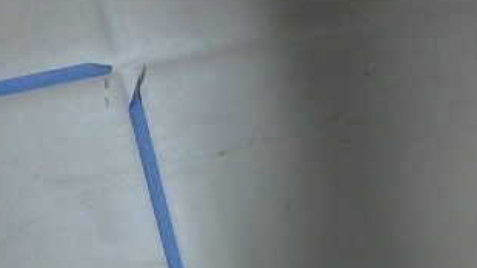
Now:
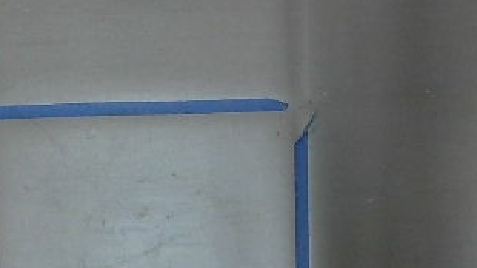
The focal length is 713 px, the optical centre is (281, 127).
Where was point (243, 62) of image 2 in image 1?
[49, 27]
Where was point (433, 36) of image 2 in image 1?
out of view
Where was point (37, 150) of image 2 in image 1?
out of view
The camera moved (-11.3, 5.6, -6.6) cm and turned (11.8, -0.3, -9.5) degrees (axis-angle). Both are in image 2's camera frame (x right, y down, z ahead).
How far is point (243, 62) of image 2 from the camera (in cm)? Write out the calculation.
In image 1: (49, 27)
Lens distortion: small
Without the rotation = (49, 27) rotated by (-11.8, 0.3, 9.5) degrees = (63, 138)
Shift in x = 63 - 243 = -180 px
Pixels from centre = 63 - 281 = -218 px
Depth = (focal length * move right - pixels from centre * move ahead) / shift = (713 * (-11.3) - (-218) * (-6.6)) / (-180) = (-8056.9 - 1438.8) / (-180) = -9495.7 / (-180) = 52.8 cm
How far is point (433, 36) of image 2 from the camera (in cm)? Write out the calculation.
In image 1: out of view, so can't triangulate
Estimated depth: about 52.7 cm
